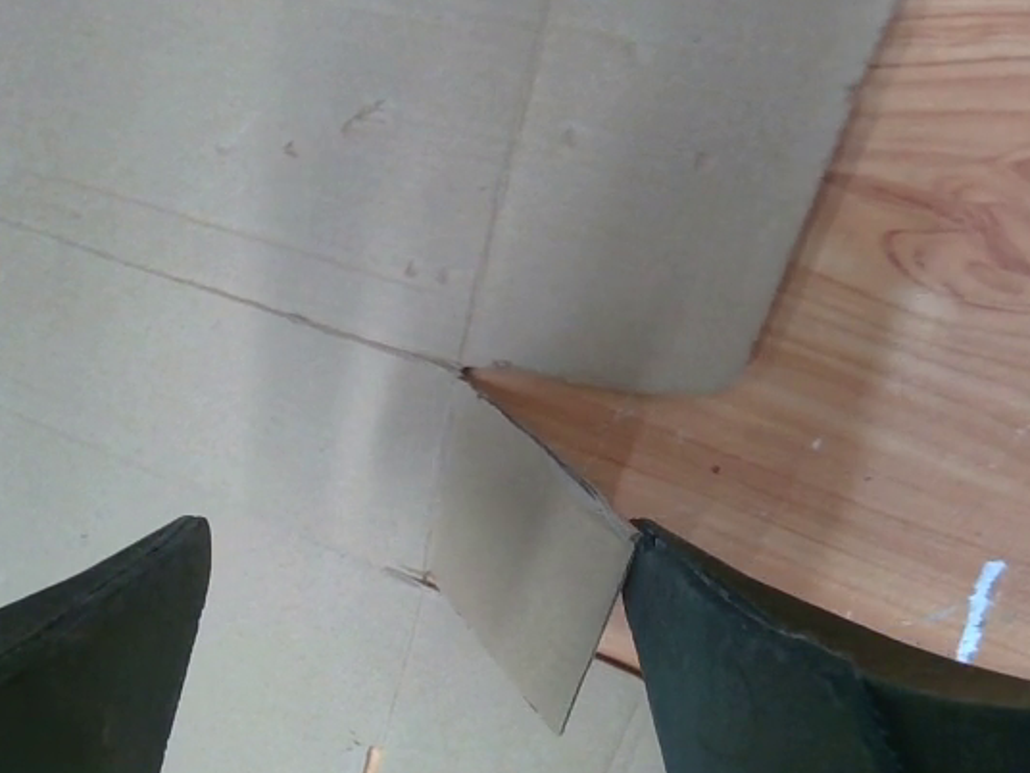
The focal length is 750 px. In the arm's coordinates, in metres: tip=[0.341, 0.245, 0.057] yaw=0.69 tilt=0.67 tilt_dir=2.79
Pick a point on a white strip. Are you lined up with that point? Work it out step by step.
White strip: pixel (982, 598)
Where the gripper would land if lowered vertically: (451, 473)
Gap right in the picture: about 0.113 m
Gap up in the picture: about -0.013 m
Picture right, in the arm's axes = (cos(yaw), sin(yaw)) = (cos(0.69), sin(0.69)) = (0.771, 0.637)
Picture up, in the arm's axes = (-sin(yaw), cos(yaw)) = (-0.637, 0.771)
Move = gap right * picture right + gap up * picture up = 0.113 * (0.771, 0.637) + (-0.013) * (-0.637, 0.771) = (0.095, 0.062) m
Target = tip + move = (0.341, 0.245) + (0.095, 0.062) = (0.436, 0.307) m
Length of the move = sqrt(0.095^2 + 0.062^2) = 0.113 m
Lined up (within 0.02 m)? 0.113 >= 0.02, so no
